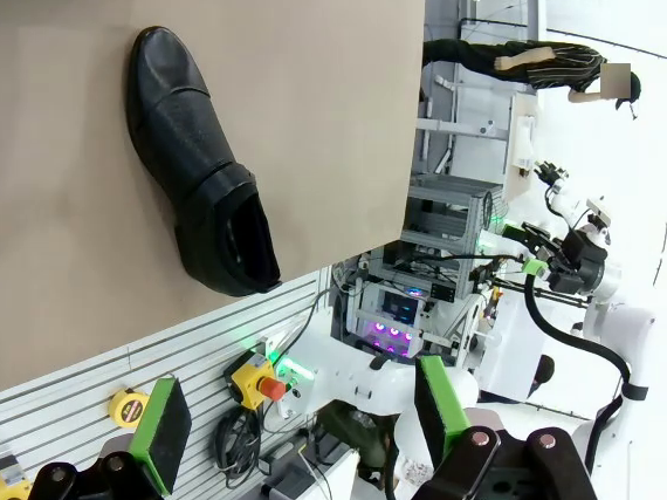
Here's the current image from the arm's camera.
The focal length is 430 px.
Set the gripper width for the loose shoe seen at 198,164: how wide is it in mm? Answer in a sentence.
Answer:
The loose shoe seen at 198,164 is roughly 75 mm across.
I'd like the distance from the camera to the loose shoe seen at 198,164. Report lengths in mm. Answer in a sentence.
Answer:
The range from the camera to the loose shoe seen at 198,164 is 353 mm.
